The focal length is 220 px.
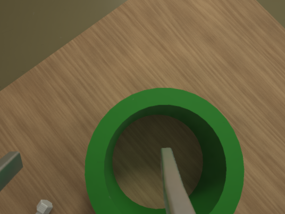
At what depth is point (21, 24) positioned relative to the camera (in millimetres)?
198

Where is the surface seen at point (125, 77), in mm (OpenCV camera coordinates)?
(-15, -26, 191)

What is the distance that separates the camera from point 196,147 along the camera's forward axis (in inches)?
7.20

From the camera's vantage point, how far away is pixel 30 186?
0.571ft

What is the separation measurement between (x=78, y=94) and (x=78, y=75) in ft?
0.055

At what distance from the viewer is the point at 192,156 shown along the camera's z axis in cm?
18.2

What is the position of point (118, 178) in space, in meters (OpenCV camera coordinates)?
(-0.019, 0.058, 0.177)

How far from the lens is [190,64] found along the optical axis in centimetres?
19.6

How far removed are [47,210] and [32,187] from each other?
23mm

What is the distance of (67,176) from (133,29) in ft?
0.460

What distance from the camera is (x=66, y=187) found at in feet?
0.573

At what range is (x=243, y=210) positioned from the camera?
0.576 feet

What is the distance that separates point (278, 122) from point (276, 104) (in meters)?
0.016

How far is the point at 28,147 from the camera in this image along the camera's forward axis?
17.9 cm

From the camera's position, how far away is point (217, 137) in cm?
13.8

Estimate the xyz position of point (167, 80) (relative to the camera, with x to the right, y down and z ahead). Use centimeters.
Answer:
(2.2, -2.4, 19.2)
